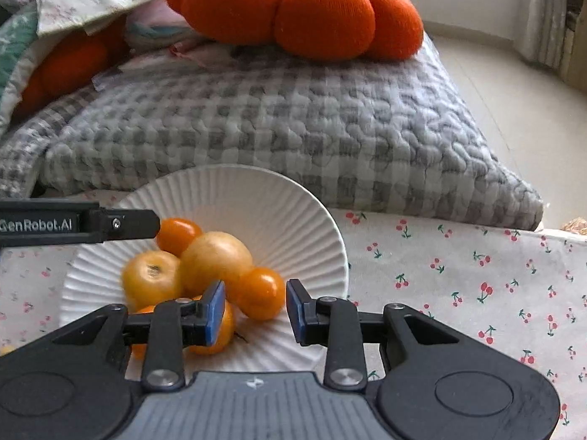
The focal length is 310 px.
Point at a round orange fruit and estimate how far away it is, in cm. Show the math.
Position in the image: (175, 234)
Edges: (170, 253), (185, 219)
Size in the image = sqrt((185 - 170)**2 + (253 - 219)**2) = 37 px
Physical size ~ 2.8 cm
Depth = focal length * physical size / size in the image = 310 * 2.8 / 37 = 23.5 cm
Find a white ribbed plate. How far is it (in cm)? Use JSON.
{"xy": [289, 233], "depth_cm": 22.2}
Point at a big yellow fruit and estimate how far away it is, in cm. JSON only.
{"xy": [150, 278], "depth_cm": 20.2}
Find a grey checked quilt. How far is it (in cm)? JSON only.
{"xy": [371, 136], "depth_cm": 24.6}
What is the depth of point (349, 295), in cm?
21.4
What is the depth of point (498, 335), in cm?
16.4
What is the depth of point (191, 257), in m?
0.205
